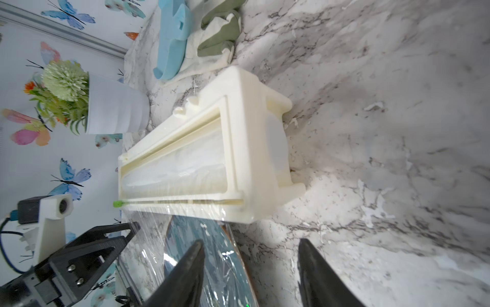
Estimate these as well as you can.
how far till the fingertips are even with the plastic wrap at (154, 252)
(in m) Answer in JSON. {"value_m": 0.201}
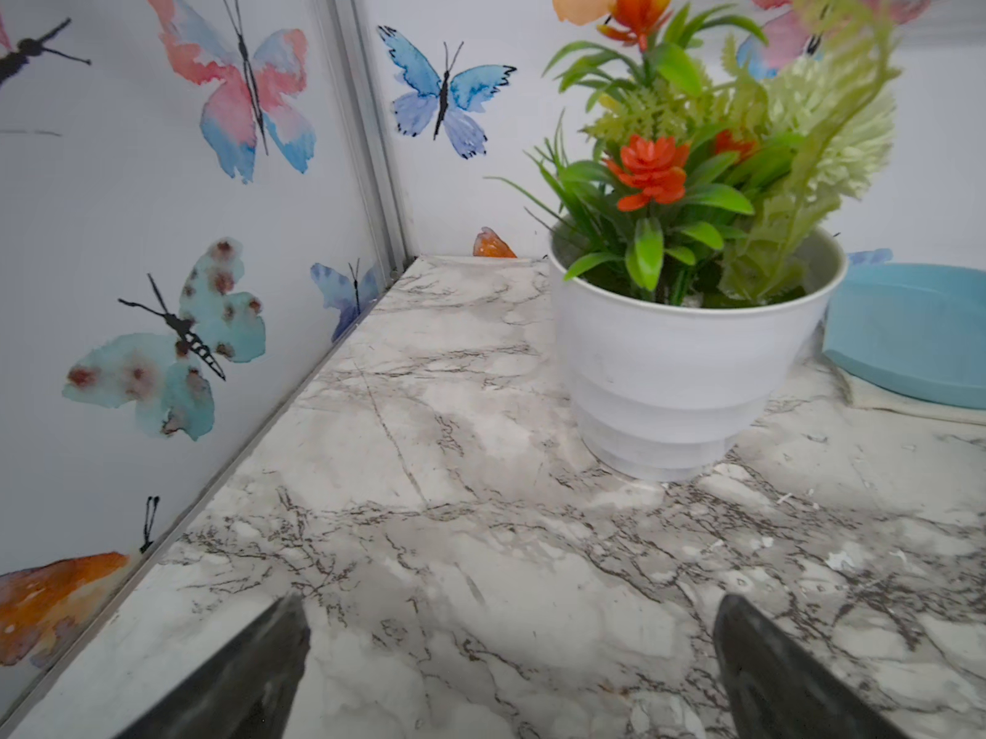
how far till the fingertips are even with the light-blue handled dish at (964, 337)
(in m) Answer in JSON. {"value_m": 0.210}
